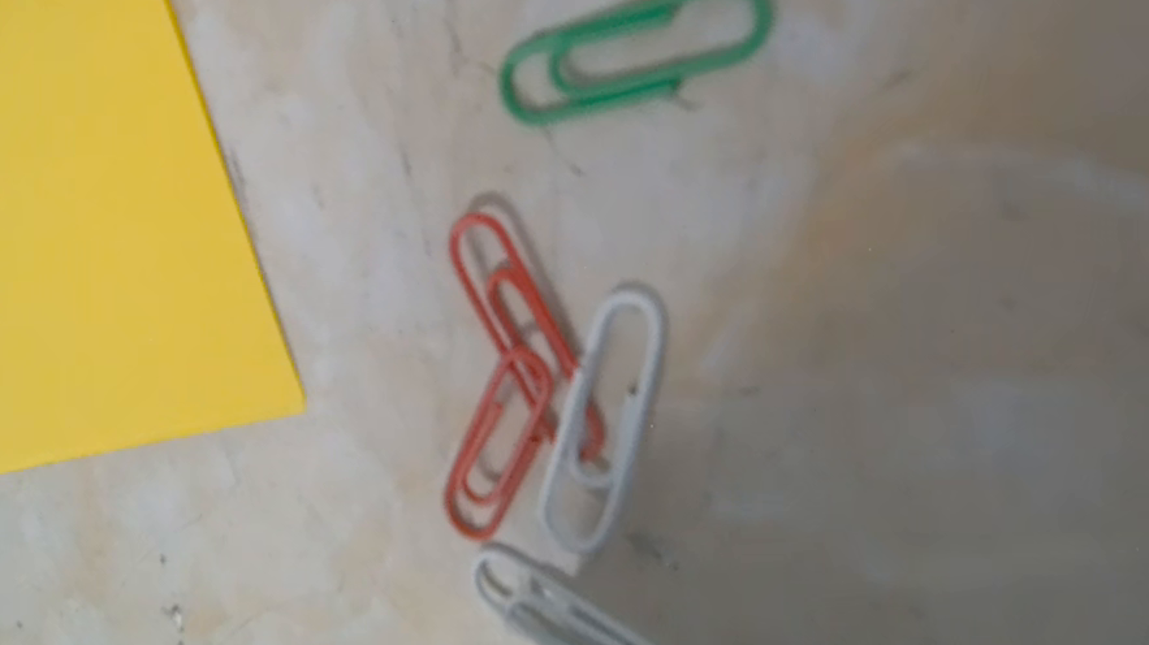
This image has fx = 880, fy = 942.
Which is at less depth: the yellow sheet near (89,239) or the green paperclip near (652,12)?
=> The green paperclip is closest.
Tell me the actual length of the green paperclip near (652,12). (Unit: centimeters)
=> It comes to about 2.8 cm.
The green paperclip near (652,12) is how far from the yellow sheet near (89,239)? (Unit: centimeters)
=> approx 9.9 cm
